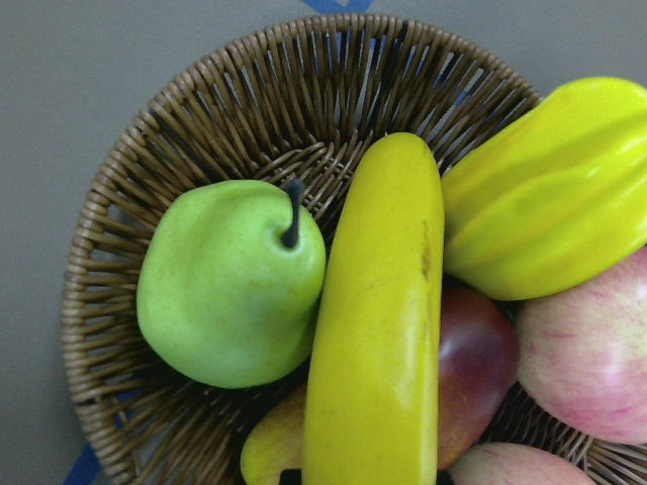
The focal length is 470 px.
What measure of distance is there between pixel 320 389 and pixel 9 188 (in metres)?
0.160

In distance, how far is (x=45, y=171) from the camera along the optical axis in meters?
0.197

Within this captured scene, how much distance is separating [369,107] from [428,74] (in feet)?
0.096

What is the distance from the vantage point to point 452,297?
0.185m

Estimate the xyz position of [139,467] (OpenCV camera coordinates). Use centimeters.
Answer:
(-6.5, 8.0, 16.4)

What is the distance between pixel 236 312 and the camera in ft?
0.457

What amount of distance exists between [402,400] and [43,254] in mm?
163

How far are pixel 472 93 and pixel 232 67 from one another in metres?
0.107

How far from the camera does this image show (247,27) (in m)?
0.219

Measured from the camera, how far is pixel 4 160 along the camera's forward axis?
0.194 m

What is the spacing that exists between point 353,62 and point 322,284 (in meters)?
0.106

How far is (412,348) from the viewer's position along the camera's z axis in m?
0.121

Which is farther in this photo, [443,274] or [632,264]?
[443,274]

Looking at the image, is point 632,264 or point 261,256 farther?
point 632,264

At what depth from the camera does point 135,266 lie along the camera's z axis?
181 millimetres

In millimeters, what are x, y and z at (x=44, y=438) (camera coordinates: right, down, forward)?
(-116, 82, 193)

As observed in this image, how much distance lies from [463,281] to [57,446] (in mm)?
183

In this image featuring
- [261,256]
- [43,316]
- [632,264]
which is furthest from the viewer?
[43,316]

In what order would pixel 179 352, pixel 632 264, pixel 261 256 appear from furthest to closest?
pixel 632 264, pixel 179 352, pixel 261 256

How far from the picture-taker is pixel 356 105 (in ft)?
0.699

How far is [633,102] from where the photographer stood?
154 mm

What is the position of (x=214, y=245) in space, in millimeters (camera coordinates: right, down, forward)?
(-32, 1, 136)
